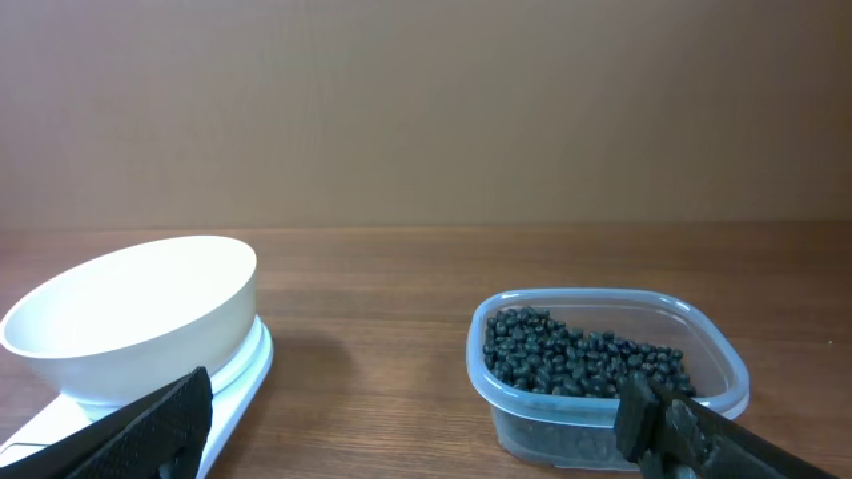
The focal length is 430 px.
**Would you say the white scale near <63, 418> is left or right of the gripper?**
Pretty sure it's left.

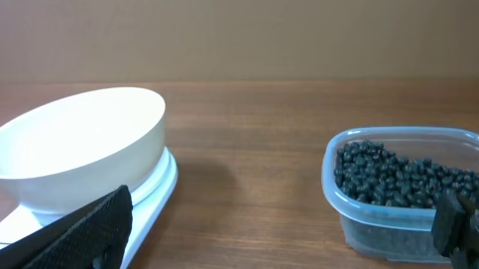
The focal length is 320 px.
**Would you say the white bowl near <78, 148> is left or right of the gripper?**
Pretty sure it's left.

